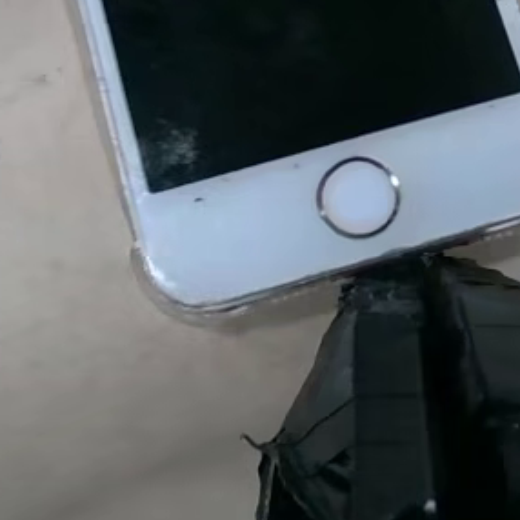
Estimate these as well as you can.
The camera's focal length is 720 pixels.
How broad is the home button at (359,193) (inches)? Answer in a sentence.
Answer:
Measured across, the home button at (359,193) comes to 0.4 inches.
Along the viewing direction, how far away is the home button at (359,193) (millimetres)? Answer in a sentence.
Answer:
The distance from the camera to the home button at (359,193) is 94 millimetres.
